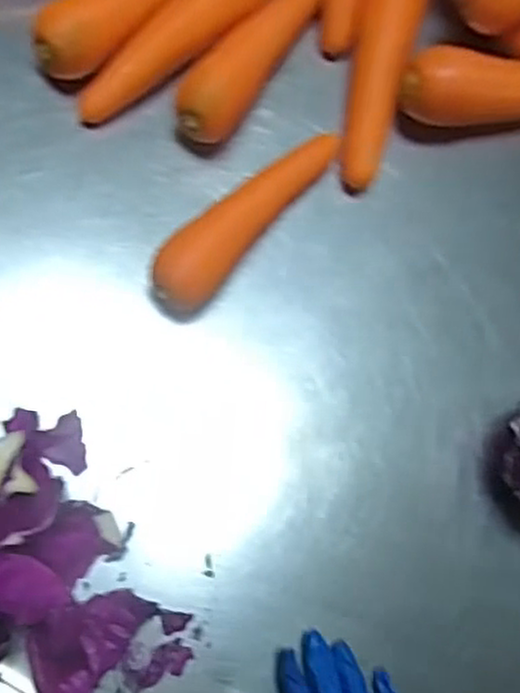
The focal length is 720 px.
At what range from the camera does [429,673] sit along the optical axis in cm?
50.6

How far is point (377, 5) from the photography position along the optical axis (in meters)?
0.607

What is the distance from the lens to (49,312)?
1.748 feet

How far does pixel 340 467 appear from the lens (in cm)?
53.7

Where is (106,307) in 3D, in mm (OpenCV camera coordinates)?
(-117, -28, 546)

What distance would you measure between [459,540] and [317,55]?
402 mm

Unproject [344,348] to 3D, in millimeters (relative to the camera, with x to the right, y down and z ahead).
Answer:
(62, 4, 561)

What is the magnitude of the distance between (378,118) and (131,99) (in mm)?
189

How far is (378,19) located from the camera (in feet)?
1.987

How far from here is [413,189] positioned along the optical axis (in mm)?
612

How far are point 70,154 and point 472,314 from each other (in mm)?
335

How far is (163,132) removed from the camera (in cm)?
59.1

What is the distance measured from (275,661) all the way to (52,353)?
274 millimetres

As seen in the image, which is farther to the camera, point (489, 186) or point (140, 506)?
point (489, 186)

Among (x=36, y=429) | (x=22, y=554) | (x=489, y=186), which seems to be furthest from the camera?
(x=489, y=186)

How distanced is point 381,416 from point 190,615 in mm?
204

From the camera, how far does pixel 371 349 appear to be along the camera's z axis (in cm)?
56.5

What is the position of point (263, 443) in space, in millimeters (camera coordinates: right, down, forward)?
(1, 74, 535)

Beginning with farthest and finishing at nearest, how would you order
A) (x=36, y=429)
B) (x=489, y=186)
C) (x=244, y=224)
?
(x=489, y=186)
(x=244, y=224)
(x=36, y=429)

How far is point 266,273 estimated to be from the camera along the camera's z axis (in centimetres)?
57.0

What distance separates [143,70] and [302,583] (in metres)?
0.402

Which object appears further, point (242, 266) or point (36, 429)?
point (242, 266)

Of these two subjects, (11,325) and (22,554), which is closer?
(22,554)
